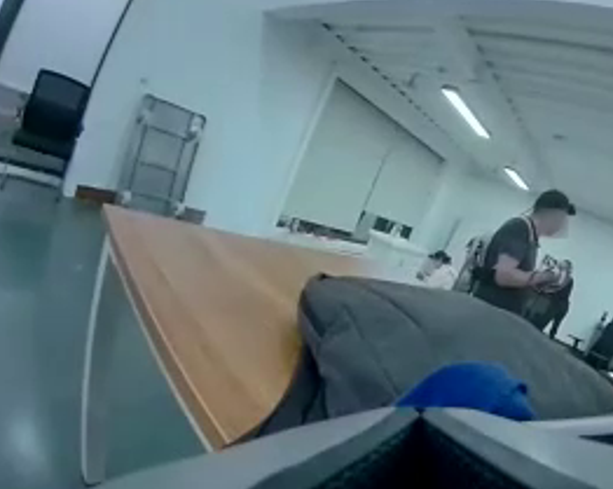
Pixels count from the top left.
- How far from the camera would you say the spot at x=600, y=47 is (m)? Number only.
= 1.68
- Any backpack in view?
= Yes.
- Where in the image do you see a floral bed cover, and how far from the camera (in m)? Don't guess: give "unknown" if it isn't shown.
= unknown
